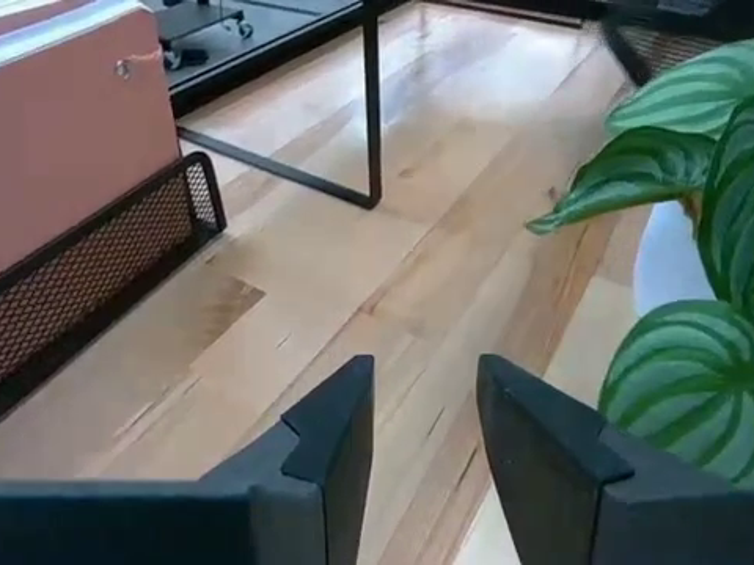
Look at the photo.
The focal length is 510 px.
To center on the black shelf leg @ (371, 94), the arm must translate left.
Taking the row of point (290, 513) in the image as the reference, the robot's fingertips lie above it.
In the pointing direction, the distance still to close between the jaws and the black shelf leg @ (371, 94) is 0.20 meters.
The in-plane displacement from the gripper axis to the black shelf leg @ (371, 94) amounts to 0.02 meters to the left and 0.06 meters up.
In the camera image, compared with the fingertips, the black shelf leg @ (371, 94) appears higher.
